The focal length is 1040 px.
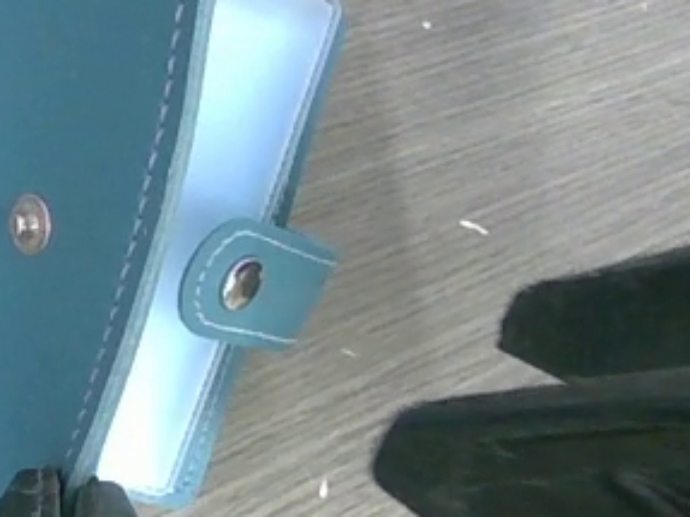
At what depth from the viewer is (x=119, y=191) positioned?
5.40 inches

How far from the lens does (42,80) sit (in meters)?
0.144

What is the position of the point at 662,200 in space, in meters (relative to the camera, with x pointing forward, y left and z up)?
(0.328, -0.086, 0.015)

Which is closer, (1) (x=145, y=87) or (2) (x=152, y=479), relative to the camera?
(1) (x=145, y=87)

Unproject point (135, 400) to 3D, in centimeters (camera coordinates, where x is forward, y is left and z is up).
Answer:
(17.9, 3.6, -2.5)

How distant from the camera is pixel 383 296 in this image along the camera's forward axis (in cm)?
26.1

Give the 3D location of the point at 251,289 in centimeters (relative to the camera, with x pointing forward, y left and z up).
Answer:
(17.9, 1.6, -0.5)

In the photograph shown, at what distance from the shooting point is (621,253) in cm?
31.8

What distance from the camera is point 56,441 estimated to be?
5.38 inches

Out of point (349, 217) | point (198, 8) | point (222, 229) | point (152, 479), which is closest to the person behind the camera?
point (198, 8)

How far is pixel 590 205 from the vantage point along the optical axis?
30.8 centimetres

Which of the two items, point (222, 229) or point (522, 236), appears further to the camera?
point (522, 236)

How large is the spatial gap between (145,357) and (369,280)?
92 millimetres

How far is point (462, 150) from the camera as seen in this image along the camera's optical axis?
0.905 ft

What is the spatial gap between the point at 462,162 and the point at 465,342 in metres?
0.045

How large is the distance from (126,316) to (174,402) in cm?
5.3

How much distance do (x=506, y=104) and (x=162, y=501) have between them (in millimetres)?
143

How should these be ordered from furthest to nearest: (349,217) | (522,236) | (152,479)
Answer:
(522,236), (349,217), (152,479)

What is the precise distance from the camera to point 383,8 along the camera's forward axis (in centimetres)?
25.7

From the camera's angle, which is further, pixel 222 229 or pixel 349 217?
pixel 349 217

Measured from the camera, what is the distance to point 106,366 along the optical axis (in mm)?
135

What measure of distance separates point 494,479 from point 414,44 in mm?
137

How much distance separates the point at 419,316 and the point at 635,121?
0.092 meters
